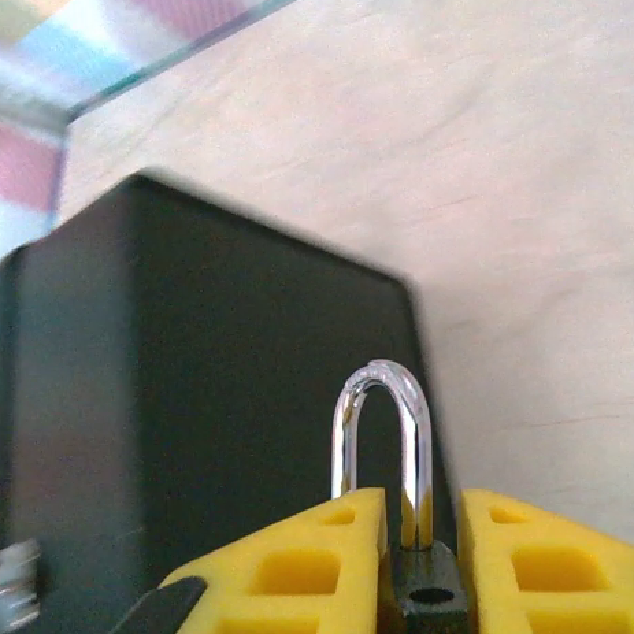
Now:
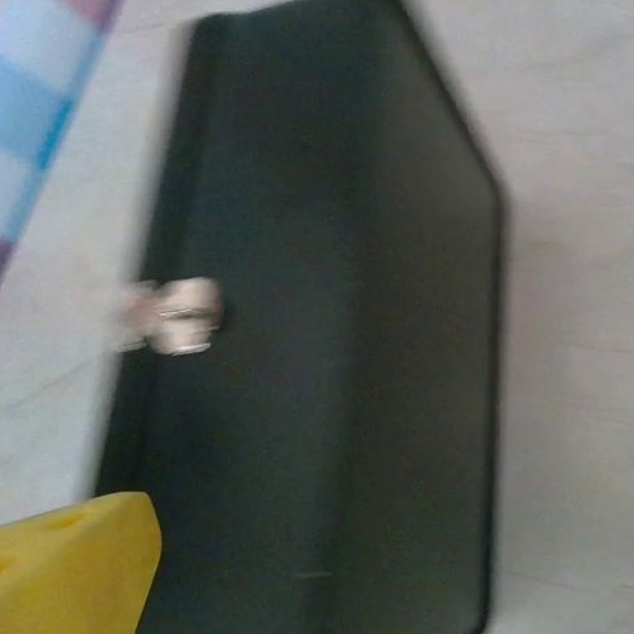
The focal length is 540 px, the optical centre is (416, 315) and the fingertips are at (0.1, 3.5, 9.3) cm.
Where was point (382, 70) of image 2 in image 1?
[145, 252]
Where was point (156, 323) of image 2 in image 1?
out of view
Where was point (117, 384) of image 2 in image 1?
out of view
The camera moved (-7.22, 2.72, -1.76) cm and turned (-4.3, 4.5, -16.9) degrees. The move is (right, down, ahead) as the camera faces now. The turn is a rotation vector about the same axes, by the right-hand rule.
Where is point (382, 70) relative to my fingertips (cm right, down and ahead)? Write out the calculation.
Same point in image 1: (145, 252)
Lens distortion: small
Corrected for the turn = (145, 252) rotated by (4.3, -4.5, 16.9) degrees = (123, 120)
Shift in x = 123 - 382 = -259 px
Pixels from centre = 123 - 416 = -293 px
Depth = (focal length * move right - pixels from centre * move ahead) / shift = (540 * (-7.22) - (-293) * (-1.76)) / (-259) = (-3898.8 - 515.68) / (-259) = -4414.48 / (-259) = 17.0 cm
Right of the camera = (x - centre x) * depth / focal length = (382 - 416) * 17.0 / 540 = -1.1 cm
Down from the camera = (y - centre y) * depth / focal length = (70 - 315) * 17.0 / 540 = -7.7 cm
From the fingertips = (right, down, depth) - fingertips = (-1.1, -7.7, 17.0) - (0.1, 3.5, 9.3) = (-1.2, -11.2, 7.7) cm
If I closed now, would that point be between the fingertips? no
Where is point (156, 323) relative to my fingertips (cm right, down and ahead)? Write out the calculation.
Same point in image 1: out of view, so can't triangulate
Depth: about 16.5 cm
Right of the camera = (x - centre x) * depth / focal length = (156 - 416) * 16.5 / 540 = -7.9 cm
Down from the camera = (y - centre y) * depth / focal length = (323 - 315) * 16.5 / 540 = 0.2 cm
From the fingertips = (right, down, depth) - fingertips = (-7.9, 0.2, 16.5) - (0.1, 3.5, 9.3) = (-8.0, -3.3, 7.2) cm
If I closed now, would that point be between the fingertips? no
